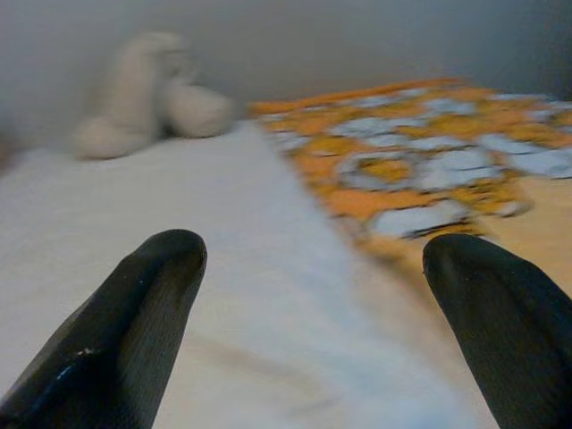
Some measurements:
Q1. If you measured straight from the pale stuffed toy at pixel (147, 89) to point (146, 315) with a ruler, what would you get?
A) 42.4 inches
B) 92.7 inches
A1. A

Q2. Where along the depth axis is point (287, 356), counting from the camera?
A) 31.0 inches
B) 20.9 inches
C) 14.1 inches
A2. C

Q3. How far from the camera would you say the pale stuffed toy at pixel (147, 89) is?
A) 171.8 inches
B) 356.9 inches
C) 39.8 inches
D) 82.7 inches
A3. C

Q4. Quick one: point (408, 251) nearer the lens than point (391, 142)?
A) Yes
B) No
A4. A

